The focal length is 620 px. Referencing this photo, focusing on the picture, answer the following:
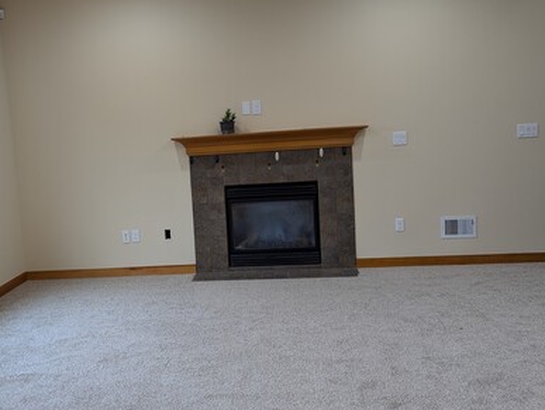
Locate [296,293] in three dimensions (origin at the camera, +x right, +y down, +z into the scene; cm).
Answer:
(17, 67, 477)

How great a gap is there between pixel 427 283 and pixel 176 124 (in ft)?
7.91

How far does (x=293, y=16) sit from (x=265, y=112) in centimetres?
82

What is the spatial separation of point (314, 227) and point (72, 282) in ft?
7.10

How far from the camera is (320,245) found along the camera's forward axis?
17.7 ft

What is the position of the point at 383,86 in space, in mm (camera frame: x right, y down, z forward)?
(911, -980, 5264)

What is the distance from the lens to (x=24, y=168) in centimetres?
538

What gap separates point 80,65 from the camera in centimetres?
525

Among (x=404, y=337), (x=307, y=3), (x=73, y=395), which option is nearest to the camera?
(x=73, y=395)

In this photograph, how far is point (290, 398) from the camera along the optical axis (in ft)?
9.82

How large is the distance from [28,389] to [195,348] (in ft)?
3.19

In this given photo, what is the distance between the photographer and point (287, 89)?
5.27 m

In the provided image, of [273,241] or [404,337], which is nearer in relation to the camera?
[404,337]

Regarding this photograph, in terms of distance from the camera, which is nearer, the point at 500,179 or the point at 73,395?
the point at 73,395

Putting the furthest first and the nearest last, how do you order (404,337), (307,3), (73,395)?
(307,3), (404,337), (73,395)

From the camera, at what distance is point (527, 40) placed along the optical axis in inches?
205

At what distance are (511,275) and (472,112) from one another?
4.40ft

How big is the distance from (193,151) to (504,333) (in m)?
2.78

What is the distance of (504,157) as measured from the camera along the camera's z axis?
531 cm

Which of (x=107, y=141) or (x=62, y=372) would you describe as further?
(x=107, y=141)

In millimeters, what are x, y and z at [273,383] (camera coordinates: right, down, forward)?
(3, 895, 3154)

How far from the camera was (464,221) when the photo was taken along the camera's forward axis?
538 centimetres

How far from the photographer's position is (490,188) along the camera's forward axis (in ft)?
17.5
